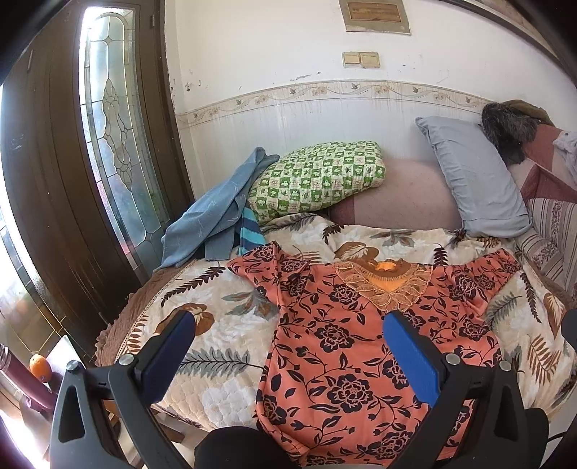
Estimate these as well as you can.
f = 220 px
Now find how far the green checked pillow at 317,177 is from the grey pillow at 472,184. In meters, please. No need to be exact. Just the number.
0.59

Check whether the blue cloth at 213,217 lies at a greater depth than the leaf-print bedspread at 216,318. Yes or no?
Yes.

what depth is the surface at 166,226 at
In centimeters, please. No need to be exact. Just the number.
112

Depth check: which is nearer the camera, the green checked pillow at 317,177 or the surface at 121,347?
surface at 121,347

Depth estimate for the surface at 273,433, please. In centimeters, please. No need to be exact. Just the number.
25

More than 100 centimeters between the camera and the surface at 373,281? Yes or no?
No.

